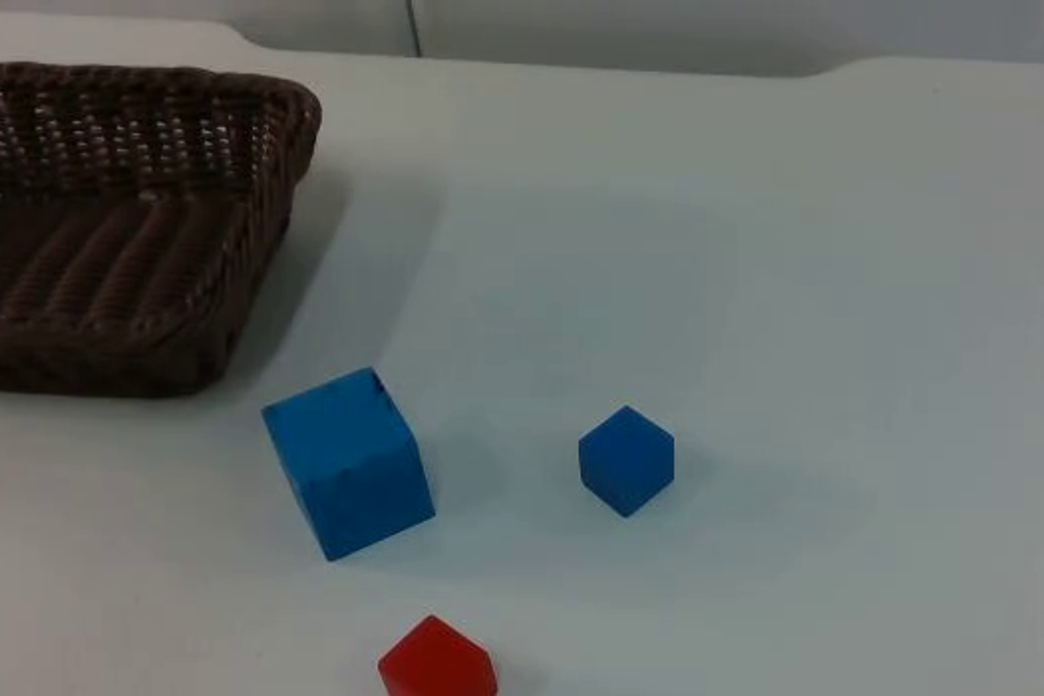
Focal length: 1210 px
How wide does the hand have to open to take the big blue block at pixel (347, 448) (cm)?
4.9 cm.
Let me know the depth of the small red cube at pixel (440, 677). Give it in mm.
431 mm.
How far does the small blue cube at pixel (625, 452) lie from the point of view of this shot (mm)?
495 mm.
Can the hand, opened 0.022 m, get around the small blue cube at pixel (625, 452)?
No.
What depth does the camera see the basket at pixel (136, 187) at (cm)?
65.5 cm.
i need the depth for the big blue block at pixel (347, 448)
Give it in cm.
47.4 cm.
